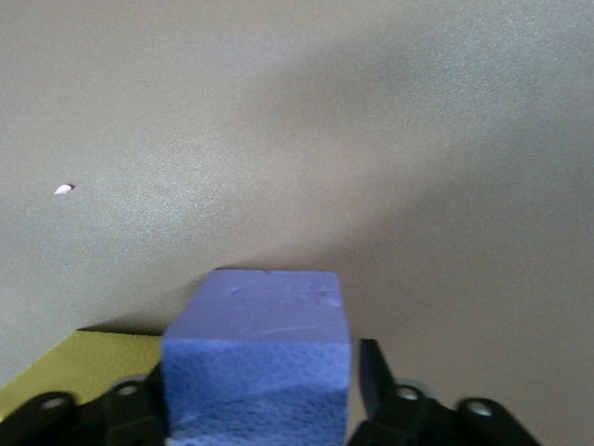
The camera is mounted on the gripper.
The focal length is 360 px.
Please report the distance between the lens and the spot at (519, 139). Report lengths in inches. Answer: 6.0 in
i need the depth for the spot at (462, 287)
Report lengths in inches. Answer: 6.7 in
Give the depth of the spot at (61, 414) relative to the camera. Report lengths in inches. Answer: 3.9 in
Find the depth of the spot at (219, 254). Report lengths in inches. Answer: 6.6 in
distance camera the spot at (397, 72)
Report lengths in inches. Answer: 5.8 in
